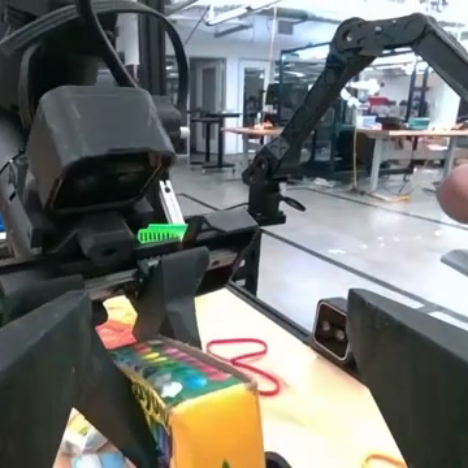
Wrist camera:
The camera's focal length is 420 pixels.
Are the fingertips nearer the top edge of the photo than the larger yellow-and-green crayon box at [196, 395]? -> Yes.
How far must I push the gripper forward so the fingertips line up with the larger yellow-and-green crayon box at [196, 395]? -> ~0.009m.
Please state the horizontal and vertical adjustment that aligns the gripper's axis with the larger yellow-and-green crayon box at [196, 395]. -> 0.006m to the left / 0.035m down.
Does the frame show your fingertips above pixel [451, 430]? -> Yes.
